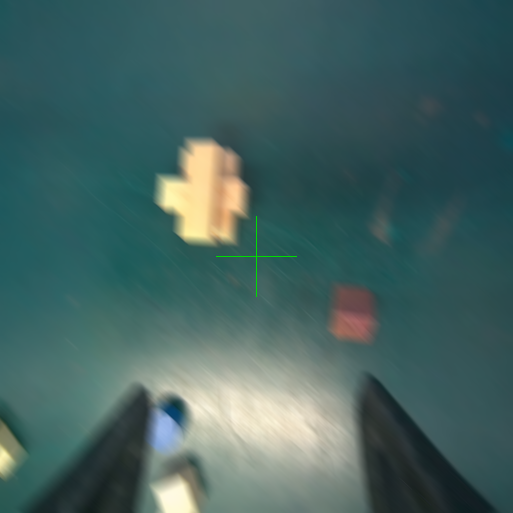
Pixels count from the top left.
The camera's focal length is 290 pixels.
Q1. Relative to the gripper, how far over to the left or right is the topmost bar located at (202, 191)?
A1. left 1.1 inches

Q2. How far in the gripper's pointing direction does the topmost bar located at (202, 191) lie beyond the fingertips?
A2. 6.2 inches

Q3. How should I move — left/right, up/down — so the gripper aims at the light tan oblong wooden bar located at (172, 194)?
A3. left 2.2 inches, then up 0.2 inches

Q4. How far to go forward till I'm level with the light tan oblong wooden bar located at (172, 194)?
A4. 6.9 inches

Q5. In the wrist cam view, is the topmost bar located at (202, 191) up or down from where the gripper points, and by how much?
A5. up 0.5 inches

